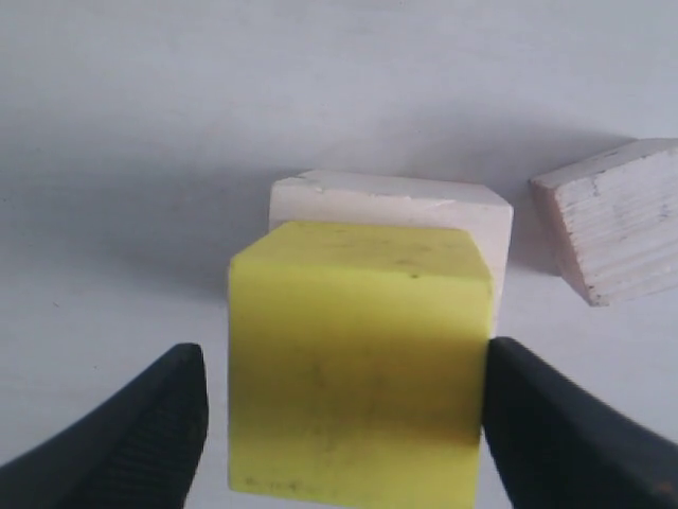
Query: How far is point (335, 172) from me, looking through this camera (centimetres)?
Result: Somewhere near 24.7 centimetres.
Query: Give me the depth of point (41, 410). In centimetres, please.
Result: Around 31.0 centimetres.
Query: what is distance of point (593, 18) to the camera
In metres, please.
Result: Its depth is about 0.224 metres.
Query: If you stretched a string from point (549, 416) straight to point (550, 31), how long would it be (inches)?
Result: Around 7.5 inches.
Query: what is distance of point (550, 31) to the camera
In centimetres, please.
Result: Somewhere near 22.8 centimetres.
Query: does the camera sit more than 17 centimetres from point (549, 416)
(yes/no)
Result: no
